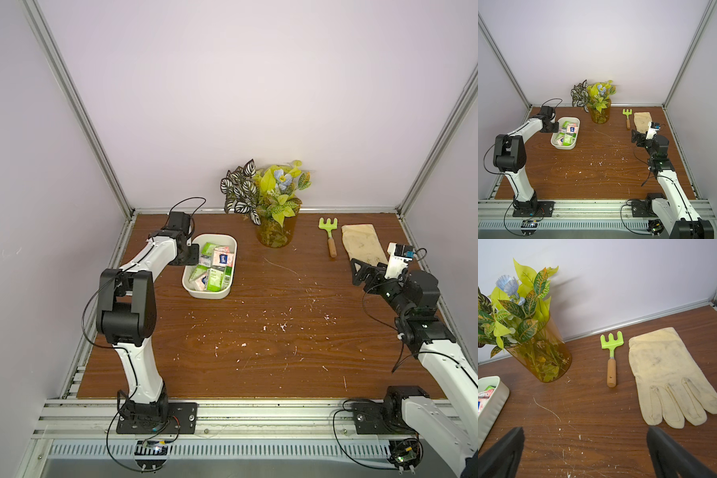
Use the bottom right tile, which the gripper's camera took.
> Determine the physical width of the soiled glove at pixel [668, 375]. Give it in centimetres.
15 centimetres.
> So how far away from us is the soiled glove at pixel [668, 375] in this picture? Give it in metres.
0.30 metres.
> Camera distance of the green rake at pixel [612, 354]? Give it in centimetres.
41 centimetres.
